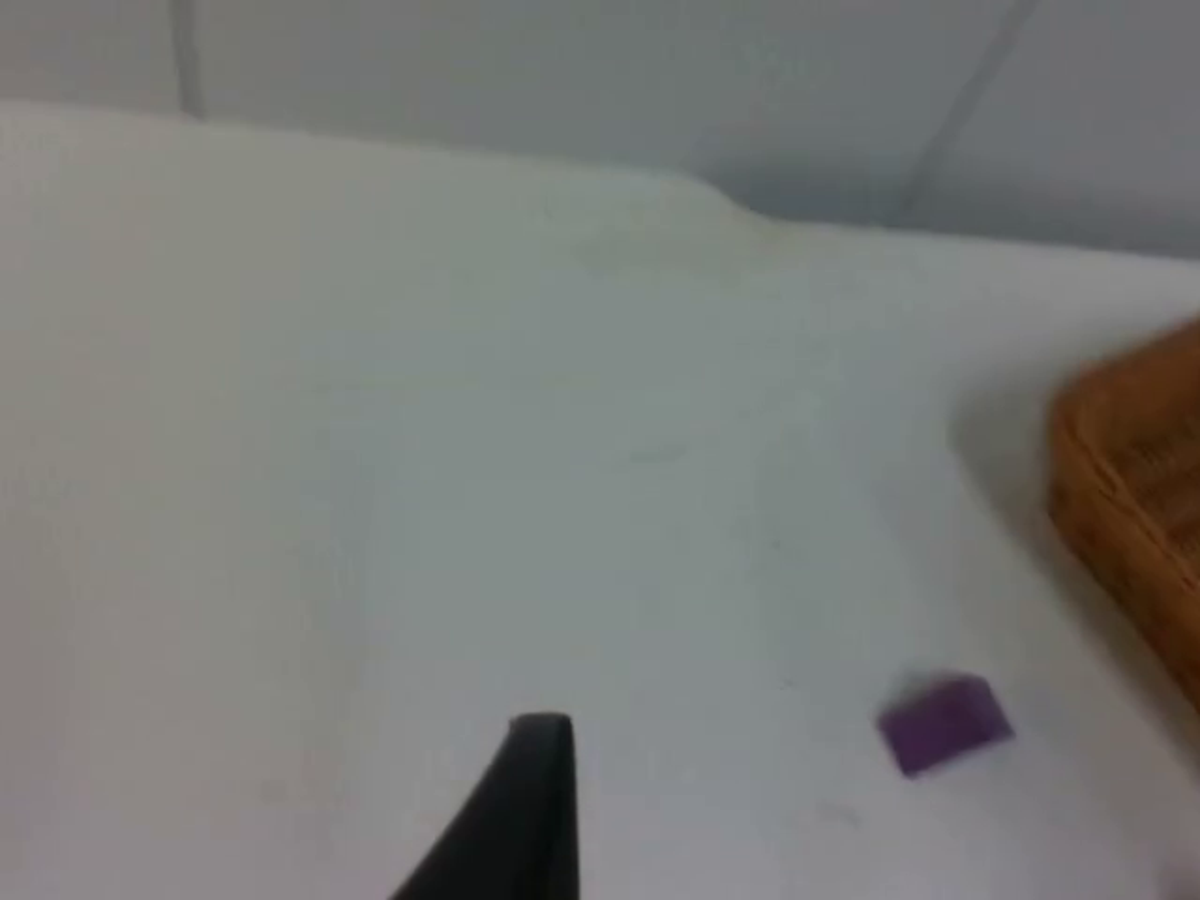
the purple block near (957, 717) end-to-end length (meters) = 0.049
the purple block near (957, 717) distance from lens (meters) = 0.481
